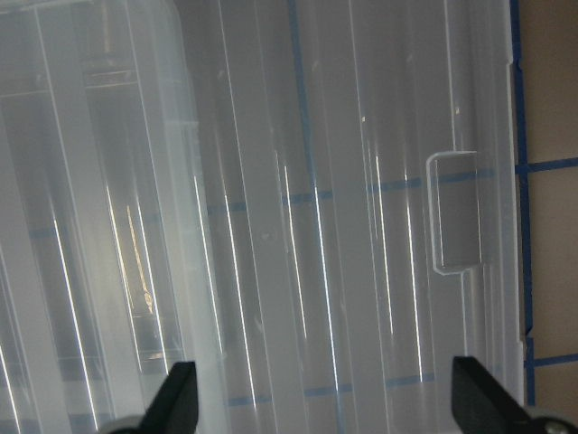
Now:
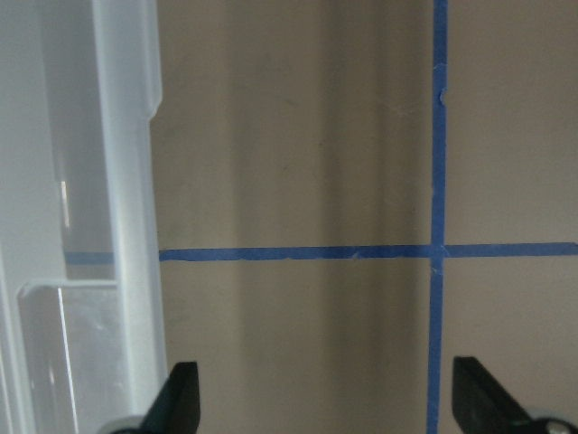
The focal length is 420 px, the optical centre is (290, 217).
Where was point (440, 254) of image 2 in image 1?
[525, 170]
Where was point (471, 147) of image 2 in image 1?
[540, 95]
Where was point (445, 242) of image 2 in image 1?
[528, 161]
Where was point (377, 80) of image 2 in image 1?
[476, 56]
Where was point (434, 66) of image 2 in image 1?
[512, 44]
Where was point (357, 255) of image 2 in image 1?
[469, 177]
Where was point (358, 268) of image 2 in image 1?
[470, 186]
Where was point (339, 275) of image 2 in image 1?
[458, 193]
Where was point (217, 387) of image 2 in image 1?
[376, 284]
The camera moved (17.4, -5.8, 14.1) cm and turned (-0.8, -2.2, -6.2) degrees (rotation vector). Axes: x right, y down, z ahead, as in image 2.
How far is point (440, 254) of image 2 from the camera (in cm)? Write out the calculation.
Same point in image 1: (525, 170)
Lens distortion: small
Without the rotation = (525, 170) rotated by (0.8, 2.2, 6.2) degrees = (551, 190)
Shift in x = 551 − 440 = 111 px
Pixels from centre = 551 − 290 = 261 px
Depth = (focal length × move right − pixels from centre × move ahead) ÷ shift = (420 × 17.4 − 261 × 14.1) ÷ 111 = (7308 − 3680.1) ÷ 111 = 3627.9 ÷ 111 = 32.7 cm
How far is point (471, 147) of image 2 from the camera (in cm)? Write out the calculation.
Same point in image 1: (540, 95)
Lens distortion: small
Without the rotation = (540, 95) rotated by (0.8, 2.2, 6.2) degrees = (576, 115)
Shift in x = 576 − 471 = 105 px
Pixels from centre = 576 − 290 = 286 px
Depth = (focal length × move right − pixels from centre × move ahead) ÷ shift = (420 × 17.4 − 286 × 14.1) ÷ 105 = (7308 − 4032.6) ÷ 105 = 3275.4 ÷ 105 = 31.2 cm
